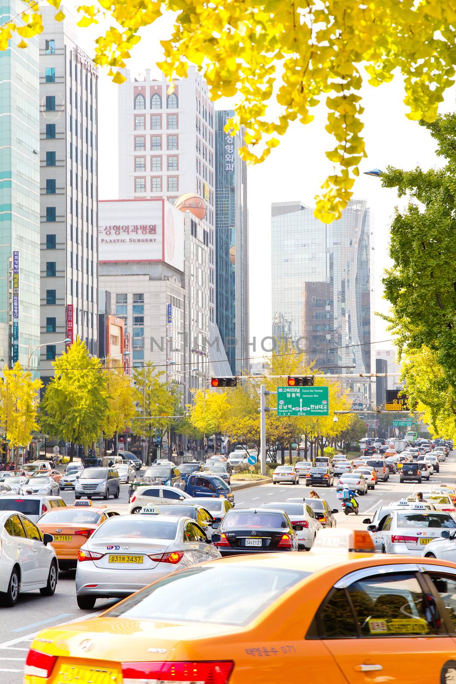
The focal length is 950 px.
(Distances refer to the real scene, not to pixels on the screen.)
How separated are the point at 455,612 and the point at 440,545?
1054 centimetres

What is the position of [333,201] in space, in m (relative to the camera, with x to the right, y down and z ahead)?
(0.68, -0.91, 6.10)

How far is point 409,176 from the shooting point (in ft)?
78.8

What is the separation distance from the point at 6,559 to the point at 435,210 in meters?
13.5

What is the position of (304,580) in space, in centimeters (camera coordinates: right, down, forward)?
(44, 137, 546)

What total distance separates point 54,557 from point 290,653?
40.6ft

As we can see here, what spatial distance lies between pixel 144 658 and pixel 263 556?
1618mm

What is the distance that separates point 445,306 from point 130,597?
59.8 feet

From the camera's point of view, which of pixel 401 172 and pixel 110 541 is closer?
pixel 110 541

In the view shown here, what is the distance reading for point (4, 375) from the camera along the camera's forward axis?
75.3 metres

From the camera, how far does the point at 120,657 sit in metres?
4.82

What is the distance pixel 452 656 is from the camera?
576cm

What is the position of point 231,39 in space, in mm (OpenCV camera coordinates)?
(21, -1680, 5273)

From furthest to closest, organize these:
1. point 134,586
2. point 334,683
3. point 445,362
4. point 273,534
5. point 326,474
point 326,474 > point 445,362 > point 273,534 > point 134,586 > point 334,683

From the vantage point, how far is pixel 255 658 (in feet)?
15.9

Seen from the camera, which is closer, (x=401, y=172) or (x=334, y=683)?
(x=334, y=683)

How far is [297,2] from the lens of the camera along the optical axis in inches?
193

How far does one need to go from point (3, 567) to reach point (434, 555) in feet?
23.5

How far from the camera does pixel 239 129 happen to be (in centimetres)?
691

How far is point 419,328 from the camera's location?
24938 millimetres

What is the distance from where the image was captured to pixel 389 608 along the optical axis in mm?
5680

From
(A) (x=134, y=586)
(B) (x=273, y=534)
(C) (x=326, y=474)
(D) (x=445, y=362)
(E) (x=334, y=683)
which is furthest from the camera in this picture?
(C) (x=326, y=474)
